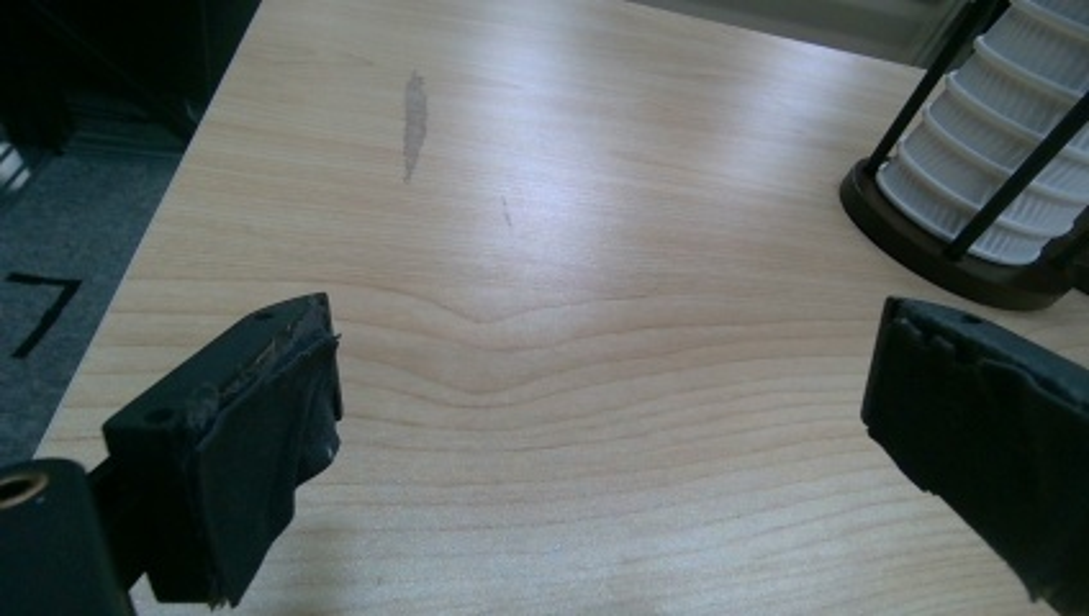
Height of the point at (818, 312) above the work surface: 0.0cm
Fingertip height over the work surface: 3.9cm
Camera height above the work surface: 11.9cm
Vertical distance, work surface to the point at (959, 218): 2.4cm
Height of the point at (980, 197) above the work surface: 3.6cm
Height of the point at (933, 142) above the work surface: 4.3cm
